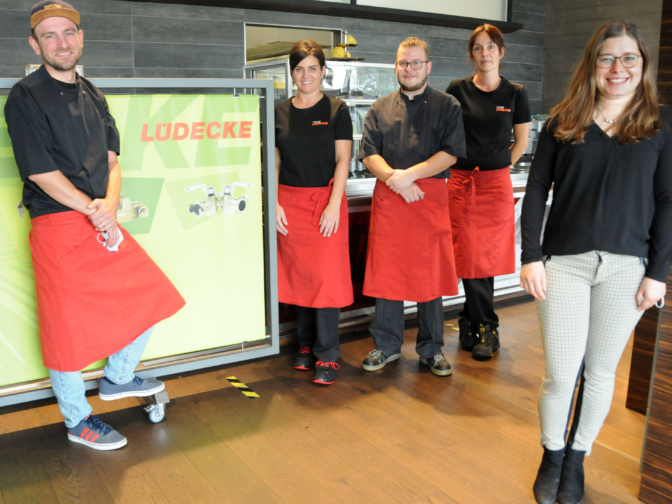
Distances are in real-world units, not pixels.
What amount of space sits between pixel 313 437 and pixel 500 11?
5.96m

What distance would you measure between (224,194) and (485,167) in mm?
1300

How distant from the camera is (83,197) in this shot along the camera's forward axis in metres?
2.11

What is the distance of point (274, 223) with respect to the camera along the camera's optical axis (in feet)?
8.76

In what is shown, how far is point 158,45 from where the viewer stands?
16.6ft

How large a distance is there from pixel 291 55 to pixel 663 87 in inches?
59.9

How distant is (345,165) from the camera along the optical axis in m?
2.75

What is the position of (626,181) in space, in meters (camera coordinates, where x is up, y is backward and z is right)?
(0.20, -1.69, 0.80)

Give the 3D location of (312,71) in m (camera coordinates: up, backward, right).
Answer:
(0.77, -2.65, -0.10)

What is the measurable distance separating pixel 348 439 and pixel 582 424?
0.87 m

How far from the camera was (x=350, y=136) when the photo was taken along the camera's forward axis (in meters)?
2.74

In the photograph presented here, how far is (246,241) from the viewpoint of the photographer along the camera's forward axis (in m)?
2.67

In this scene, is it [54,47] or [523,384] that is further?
[523,384]

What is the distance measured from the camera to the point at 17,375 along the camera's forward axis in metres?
2.35

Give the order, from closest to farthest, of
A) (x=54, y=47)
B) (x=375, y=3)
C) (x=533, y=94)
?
1. (x=54, y=47)
2. (x=375, y=3)
3. (x=533, y=94)

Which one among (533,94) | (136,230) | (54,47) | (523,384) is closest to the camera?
(54,47)

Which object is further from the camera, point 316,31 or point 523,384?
point 316,31

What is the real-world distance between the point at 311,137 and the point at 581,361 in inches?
57.6

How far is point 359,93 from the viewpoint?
4440 millimetres

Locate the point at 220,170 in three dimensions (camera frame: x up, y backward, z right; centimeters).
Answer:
(33, -255, -47)

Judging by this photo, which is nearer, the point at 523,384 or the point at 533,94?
the point at 523,384

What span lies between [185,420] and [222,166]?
1.04 meters

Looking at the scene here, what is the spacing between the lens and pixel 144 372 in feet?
8.33
